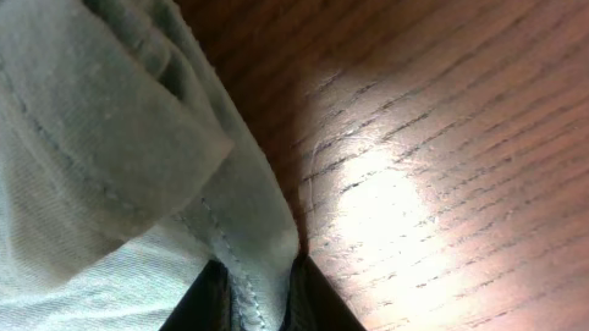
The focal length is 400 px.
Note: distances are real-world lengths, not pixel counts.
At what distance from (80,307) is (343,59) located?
0.085m

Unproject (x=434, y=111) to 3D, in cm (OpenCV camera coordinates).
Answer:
(2.5, -1.0, 7.5)

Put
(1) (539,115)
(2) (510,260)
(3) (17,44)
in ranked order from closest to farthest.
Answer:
(3) (17,44) → (1) (539,115) → (2) (510,260)

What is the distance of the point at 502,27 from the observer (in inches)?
2.63

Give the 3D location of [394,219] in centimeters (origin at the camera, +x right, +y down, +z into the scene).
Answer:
(2.1, 1.1, 8.9)

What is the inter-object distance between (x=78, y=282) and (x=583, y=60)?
110mm

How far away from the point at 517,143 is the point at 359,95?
33 mm

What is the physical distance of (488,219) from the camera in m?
0.090

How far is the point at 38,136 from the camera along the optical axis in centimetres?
6.1

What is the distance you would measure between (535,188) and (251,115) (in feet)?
0.198

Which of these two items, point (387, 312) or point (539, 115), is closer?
point (539, 115)

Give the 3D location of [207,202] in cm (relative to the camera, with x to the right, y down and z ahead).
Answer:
(-1.7, 0.7, 7.5)

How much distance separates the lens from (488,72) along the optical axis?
0.233 ft

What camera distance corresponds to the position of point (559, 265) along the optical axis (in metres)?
0.099

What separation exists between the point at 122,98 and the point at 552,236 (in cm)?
9.4

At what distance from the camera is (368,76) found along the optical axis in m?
0.070

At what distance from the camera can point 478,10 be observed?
0.065 metres

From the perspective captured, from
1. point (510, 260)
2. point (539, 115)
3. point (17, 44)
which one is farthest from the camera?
point (510, 260)

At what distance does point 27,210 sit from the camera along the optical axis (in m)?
0.071

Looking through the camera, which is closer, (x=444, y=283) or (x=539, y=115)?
(x=539, y=115)

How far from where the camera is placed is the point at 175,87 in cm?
6.3

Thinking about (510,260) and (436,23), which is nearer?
(436,23)

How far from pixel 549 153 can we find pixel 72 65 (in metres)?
0.087
